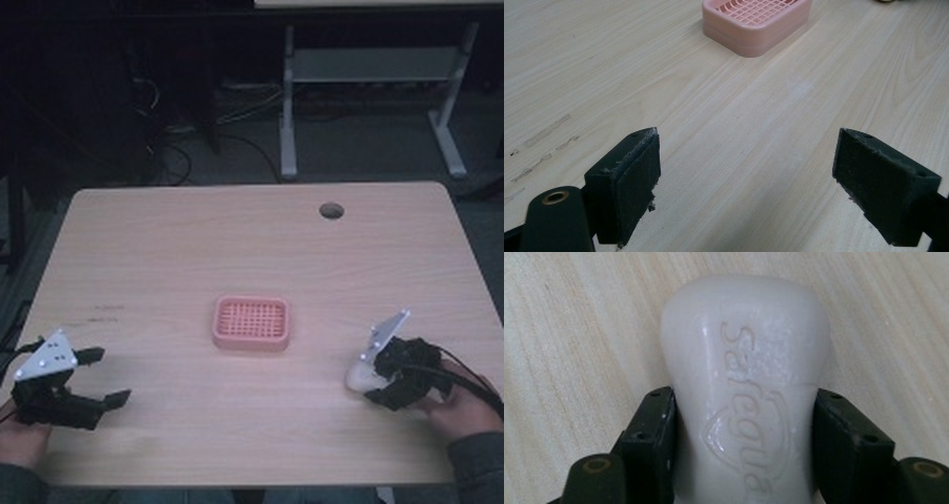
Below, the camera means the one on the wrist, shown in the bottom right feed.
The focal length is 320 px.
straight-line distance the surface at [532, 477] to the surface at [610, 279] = 0.07 m.
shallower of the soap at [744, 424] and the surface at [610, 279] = The soap at [744, 424].
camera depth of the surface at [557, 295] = 0.11 m.
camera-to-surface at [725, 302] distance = 0.07 m.
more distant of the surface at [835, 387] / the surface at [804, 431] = The surface at [835, 387].
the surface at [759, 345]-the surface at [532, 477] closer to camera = The surface at [759, 345].
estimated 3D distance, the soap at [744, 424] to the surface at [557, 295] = 0.08 m.
